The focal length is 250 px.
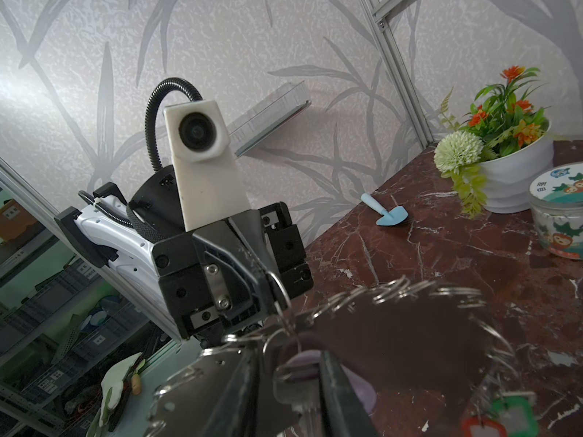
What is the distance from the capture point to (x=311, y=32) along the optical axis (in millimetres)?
701

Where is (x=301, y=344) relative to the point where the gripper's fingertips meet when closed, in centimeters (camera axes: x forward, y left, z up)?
(0.1, -0.7, 0.6)

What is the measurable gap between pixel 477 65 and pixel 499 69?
0.152ft

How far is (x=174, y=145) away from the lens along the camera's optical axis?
0.470 feet

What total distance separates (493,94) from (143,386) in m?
1.042

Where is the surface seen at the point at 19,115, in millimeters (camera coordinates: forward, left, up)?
(583, 664, 235)

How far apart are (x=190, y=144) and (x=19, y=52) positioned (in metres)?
0.769

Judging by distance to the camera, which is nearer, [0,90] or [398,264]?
[398,264]

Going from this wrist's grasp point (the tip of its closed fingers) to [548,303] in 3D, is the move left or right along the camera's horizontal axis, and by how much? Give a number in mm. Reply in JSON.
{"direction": "right", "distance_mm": 320}

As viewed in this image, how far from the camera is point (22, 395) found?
5.963ft

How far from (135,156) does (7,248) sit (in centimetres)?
177.3

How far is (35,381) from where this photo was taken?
1806 mm

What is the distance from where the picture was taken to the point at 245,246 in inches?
4.91

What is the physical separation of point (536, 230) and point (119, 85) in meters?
0.899

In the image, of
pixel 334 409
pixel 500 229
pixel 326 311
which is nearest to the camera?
pixel 334 409

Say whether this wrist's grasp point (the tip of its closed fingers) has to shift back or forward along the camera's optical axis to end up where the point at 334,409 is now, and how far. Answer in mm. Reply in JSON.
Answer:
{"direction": "back", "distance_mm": 29}

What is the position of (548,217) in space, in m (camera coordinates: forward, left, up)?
(0.322, -0.327, 0.002)

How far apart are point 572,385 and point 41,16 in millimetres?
1079

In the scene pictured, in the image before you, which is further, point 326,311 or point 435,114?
point 435,114

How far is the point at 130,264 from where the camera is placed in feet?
1.244

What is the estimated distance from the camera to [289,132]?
0.753 meters

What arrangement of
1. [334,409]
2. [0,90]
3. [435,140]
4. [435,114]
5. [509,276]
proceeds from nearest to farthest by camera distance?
[334,409]
[509,276]
[0,90]
[435,114]
[435,140]

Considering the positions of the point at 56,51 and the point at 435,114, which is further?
the point at 435,114

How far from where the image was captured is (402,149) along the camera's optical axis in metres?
0.858

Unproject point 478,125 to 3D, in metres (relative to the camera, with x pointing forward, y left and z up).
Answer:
(0.401, -0.297, 0.139)

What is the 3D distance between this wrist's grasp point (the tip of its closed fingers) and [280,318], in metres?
0.014

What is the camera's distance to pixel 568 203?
0.296m
